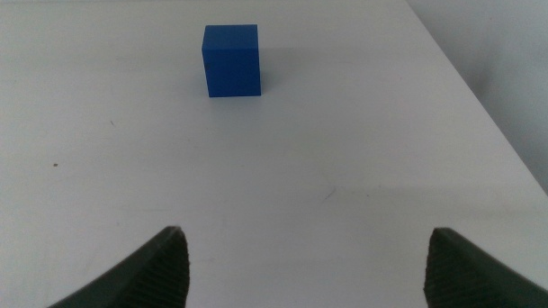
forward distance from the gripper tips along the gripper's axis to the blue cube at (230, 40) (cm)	29
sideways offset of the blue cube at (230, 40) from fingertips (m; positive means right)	-0.06
